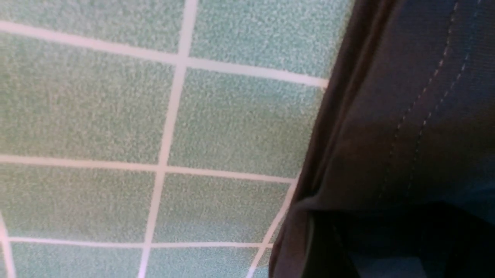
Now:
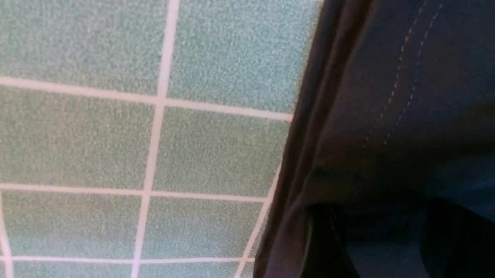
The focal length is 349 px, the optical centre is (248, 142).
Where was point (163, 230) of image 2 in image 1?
[178, 211]
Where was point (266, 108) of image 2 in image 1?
[304, 71]
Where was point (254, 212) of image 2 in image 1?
[279, 195]
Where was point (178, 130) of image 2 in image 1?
[200, 95]
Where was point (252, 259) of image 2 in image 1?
[272, 246]
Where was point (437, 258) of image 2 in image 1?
on the gripper
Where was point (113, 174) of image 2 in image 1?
[124, 146]
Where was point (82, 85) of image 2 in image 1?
[88, 34]
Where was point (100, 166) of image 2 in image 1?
[109, 135]
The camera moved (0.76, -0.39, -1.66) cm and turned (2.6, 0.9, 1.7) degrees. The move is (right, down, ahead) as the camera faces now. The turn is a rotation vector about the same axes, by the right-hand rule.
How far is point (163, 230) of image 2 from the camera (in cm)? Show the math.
Same point in image 1: (178, 211)
Lens distortion: small
Corrected for the turn = (178, 211) rotated by (-2.6, -0.9, -1.7) degrees = (174, 230)
Disparity in x = 174 − 163 = 11 px
Pixels from centre = 174 − 248 = -74 px
Depth = (focal length × move right − pixels from centre × move ahead) / disparity = (349 × 0.76 − (-74) × (-1.66)) / 11 = (265.24 − 122.84) / 11 = 142.4 / 11 = 12.9 cm
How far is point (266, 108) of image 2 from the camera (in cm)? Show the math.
Same point in image 1: (304, 71)
Lens distortion: small
Corrected for the turn = (304, 71) rotated by (-2.6, -0.9, -1.7) degrees = (296, 86)
Disparity in x = 296 − 266 = 30 px
Pixels from centre = 296 − 248 = 48 px
Depth = (focal length × move right − pixels from centre × move ahead) / disparity = (349 × 0.76 − 48 × (-1.66)) / 30 = (265.24 − (-79.68)) / 30 = 344.92 / 30 = 11.5 cm
